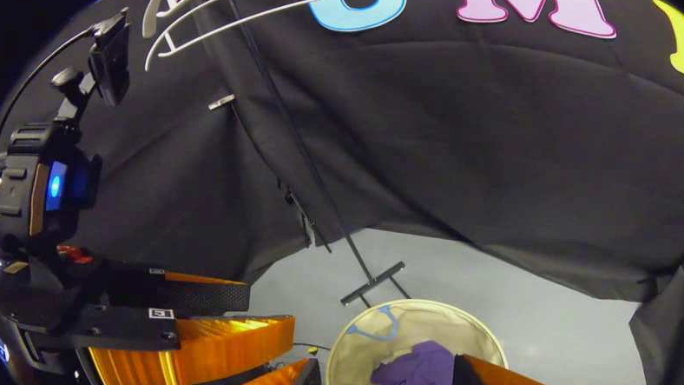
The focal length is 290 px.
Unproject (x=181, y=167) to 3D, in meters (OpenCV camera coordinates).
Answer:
(-0.613, -0.135, 0.940)

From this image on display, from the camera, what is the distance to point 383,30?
565mm

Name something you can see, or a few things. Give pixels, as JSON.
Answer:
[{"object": "crumpled purple knit garment", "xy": [418, 384]}, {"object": "thin black stand pole", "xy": [354, 249]}, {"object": "round beige laundry hamper", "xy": [363, 380]}]

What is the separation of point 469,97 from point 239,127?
2.650ft

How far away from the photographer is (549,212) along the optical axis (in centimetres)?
61.8

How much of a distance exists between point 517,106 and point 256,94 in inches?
32.60

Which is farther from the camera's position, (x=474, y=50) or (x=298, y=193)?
(x=298, y=193)

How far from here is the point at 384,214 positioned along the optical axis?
1.090m

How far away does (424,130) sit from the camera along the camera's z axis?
2.362ft

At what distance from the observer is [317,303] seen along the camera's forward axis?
108.0 cm

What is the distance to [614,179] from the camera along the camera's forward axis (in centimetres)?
42.5

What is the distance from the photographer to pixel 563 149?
0.493 metres

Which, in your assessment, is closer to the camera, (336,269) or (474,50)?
(474,50)

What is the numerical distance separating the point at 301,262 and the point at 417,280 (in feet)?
1.960

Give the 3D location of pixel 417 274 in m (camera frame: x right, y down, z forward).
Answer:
(0.263, 0.323, 0.913)

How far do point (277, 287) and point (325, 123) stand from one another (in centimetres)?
87.5

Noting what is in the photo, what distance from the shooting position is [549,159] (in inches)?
20.99

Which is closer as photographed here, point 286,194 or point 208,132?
point 208,132
